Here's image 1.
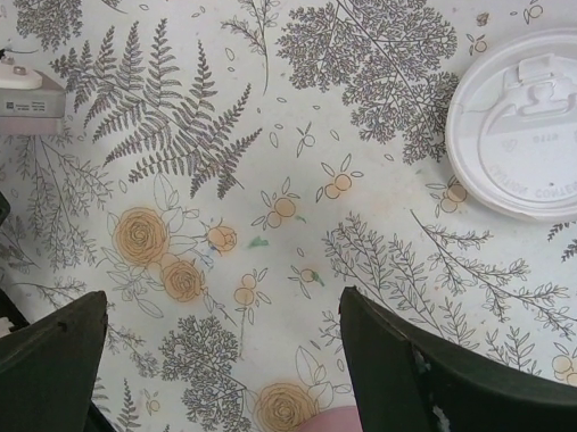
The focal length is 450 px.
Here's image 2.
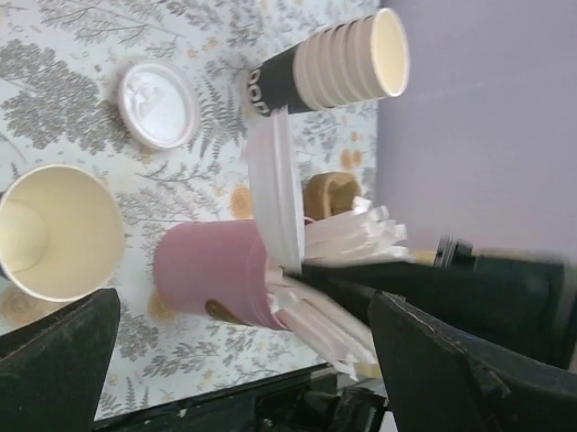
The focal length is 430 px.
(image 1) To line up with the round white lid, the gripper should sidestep right.
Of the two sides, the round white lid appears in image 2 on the left.
